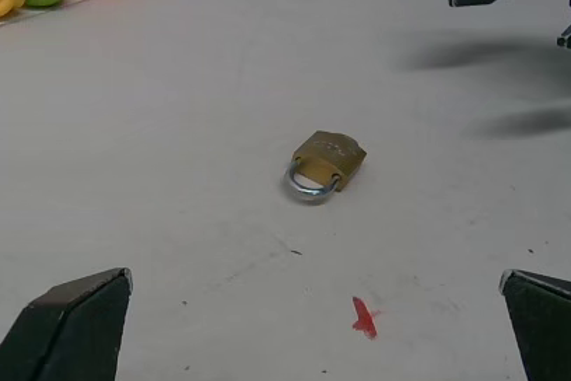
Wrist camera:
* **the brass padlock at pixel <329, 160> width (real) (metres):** 0.023
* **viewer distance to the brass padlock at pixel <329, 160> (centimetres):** 21.2
